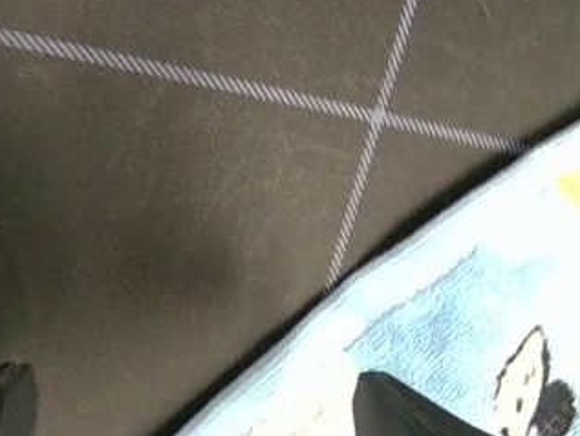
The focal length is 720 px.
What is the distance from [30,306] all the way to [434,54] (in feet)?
0.367

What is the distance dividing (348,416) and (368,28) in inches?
3.78

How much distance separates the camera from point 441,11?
7.05 inches

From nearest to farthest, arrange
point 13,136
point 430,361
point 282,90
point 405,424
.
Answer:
point 405,424
point 13,136
point 282,90
point 430,361

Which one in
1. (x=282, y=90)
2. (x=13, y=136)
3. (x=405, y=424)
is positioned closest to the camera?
(x=405, y=424)

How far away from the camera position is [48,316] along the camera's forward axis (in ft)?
0.500

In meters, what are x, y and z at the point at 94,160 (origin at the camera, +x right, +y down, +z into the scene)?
(-0.041, -0.012, 0.149)

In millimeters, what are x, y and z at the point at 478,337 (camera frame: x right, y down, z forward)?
(51, 33, 200)

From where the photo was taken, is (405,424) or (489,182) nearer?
(405,424)

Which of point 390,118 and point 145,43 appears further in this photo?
point 390,118

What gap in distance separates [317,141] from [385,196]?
2.5cm

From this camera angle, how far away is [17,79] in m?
0.137

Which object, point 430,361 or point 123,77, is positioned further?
point 430,361

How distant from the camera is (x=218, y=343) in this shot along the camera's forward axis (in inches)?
6.89

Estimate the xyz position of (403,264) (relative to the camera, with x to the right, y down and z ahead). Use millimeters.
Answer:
(29, 12, 187)

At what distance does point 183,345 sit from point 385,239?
5.9 centimetres

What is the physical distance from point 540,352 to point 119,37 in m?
0.151

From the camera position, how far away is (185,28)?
0.494 feet

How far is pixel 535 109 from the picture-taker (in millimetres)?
202

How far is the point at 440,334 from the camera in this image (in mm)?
192

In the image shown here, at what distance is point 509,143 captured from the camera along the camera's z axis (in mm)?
201

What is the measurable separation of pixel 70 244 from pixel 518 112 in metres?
0.121

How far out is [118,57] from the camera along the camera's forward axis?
0.146 m
